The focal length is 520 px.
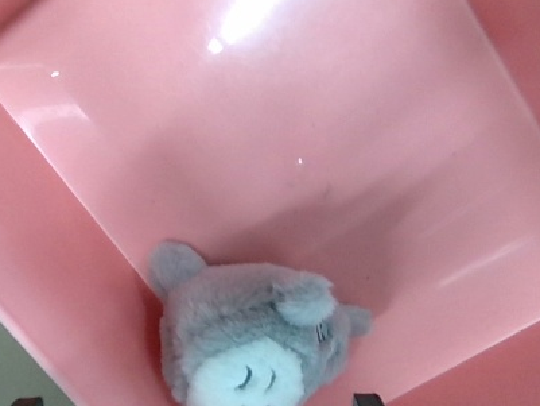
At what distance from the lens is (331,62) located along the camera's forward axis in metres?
0.261

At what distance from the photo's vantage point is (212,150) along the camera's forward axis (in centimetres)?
27.3

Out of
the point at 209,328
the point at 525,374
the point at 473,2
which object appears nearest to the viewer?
the point at 209,328

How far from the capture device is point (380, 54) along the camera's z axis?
0.259 metres

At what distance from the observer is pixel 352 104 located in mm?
266

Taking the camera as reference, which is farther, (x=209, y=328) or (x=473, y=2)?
(x=473, y=2)

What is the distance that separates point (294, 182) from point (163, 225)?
0.248ft

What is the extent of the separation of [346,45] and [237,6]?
56 mm

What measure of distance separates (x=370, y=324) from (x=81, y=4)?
23.0 centimetres

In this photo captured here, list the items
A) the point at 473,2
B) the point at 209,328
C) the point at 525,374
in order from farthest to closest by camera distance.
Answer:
the point at 525,374 → the point at 473,2 → the point at 209,328

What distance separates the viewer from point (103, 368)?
0.226 m

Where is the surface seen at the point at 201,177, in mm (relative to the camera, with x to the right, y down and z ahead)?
(-37, -14, 278)

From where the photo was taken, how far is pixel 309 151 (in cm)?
27.3

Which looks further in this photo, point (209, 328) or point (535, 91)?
point (535, 91)

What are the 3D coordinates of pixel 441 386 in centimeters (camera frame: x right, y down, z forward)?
(9.7, 10.5, 30.2)

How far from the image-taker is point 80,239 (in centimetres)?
26.4

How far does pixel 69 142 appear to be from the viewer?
273 millimetres

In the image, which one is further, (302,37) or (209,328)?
(302,37)

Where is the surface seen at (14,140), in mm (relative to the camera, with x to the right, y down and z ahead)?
(-132, -32, 261)

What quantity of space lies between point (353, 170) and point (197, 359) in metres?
0.124

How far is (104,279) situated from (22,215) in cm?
5.4

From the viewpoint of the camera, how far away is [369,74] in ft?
0.860

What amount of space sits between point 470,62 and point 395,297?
0.422 ft
